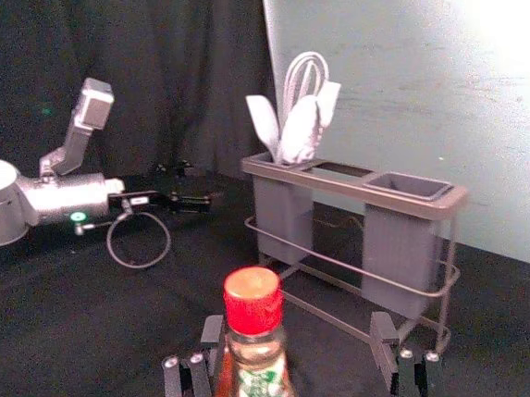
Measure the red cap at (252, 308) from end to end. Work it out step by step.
Physical span: about 3.6 cm
Endpoints: (252, 266), (252, 334)
Apparent span = 334 - 266 = 68 px
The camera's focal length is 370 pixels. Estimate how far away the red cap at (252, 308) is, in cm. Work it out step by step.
Depth = focal length * physical span / apparent span = 370 * 3.6 / 68 = 19.6 cm
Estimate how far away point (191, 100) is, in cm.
100.2
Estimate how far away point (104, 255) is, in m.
0.551
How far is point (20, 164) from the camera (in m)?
0.802
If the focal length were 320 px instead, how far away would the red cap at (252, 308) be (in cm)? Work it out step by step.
Depth = focal length * physical span / apparent span = 320 * 3.6 / 68 = 16.9 cm
